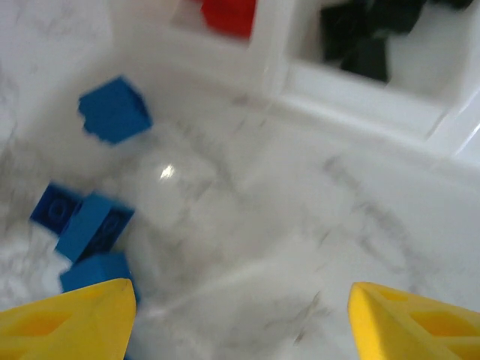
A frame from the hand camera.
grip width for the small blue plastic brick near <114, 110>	4.7 centimetres.
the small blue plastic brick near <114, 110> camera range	21.2 centimetres.
